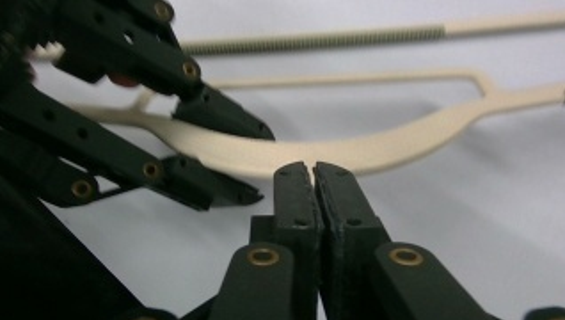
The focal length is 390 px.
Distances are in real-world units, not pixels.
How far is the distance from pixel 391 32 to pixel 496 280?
0.13m

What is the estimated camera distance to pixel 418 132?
0.13 meters

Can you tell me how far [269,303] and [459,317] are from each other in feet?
0.09

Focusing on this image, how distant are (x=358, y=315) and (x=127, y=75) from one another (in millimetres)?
117

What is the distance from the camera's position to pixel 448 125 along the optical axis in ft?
0.44

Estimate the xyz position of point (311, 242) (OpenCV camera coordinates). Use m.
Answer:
(0.006, 0.016, 0.075)

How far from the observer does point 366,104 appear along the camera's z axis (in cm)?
19.4

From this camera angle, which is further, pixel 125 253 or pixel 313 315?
pixel 125 253

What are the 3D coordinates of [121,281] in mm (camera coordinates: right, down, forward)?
(-69, 53, 164)

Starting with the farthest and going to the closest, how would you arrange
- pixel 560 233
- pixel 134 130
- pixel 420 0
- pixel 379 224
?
pixel 420 0
pixel 134 130
pixel 560 233
pixel 379 224

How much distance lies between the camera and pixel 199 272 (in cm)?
16.2

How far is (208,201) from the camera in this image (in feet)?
0.47

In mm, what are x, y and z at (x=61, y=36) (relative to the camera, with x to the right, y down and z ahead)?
(-73, -41, 127)

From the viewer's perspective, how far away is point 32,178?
104 mm

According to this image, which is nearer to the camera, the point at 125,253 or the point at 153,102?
the point at 125,253

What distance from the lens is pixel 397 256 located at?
0.07 metres

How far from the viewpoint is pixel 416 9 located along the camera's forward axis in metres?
0.22

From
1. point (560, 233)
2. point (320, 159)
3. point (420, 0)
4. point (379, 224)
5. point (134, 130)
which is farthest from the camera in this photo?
point (420, 0)

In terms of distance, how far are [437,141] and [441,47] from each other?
0.10m

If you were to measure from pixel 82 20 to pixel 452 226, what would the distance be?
0.16 metres

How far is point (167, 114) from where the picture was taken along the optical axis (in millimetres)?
199

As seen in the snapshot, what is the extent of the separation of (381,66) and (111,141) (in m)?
0.14

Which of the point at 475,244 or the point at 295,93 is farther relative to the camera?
the point at 295,93
